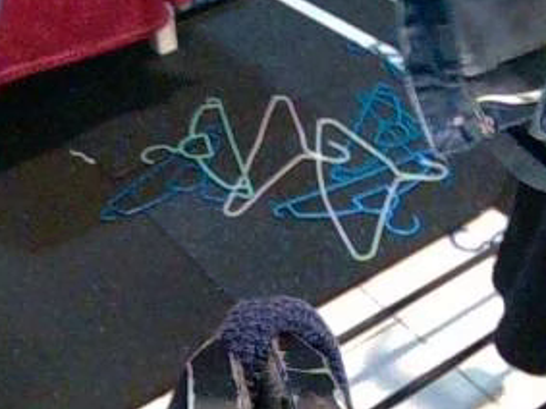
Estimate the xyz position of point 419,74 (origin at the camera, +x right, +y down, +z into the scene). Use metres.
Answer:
(0.101, -0.089, 0.554)

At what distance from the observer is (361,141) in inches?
60.24

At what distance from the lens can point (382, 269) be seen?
1.27m

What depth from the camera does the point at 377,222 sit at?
1.35 metres

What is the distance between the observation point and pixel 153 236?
1322 millimetres

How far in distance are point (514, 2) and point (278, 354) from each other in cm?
45.9

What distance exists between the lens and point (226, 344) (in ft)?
0.33

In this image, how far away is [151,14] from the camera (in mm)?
1456

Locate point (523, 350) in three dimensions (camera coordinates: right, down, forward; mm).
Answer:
(260, 152, 825)

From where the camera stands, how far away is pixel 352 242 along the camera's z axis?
131.6cm

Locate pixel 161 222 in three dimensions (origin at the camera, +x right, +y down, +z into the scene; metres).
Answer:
(-0.193, 0.033, 1.349)

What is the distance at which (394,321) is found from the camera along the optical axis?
118.4 cm

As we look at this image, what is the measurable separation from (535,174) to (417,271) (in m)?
0.74

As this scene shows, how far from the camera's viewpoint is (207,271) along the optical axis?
4.140 ft
